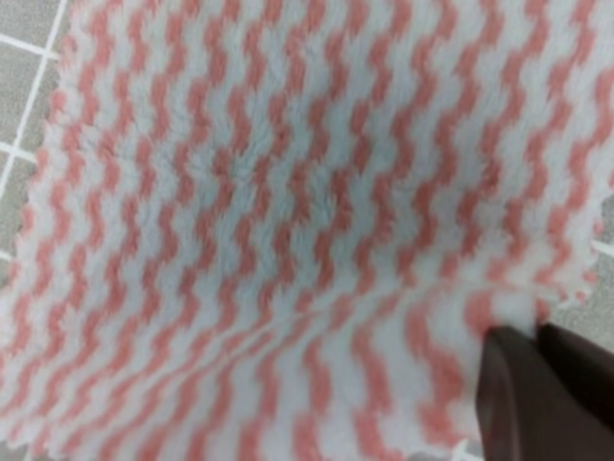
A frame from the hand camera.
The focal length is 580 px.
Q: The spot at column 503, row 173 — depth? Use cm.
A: 16.5 cm.
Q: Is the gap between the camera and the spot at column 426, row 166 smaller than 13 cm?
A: Nope.
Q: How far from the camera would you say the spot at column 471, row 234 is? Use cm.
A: 16.7 cm.
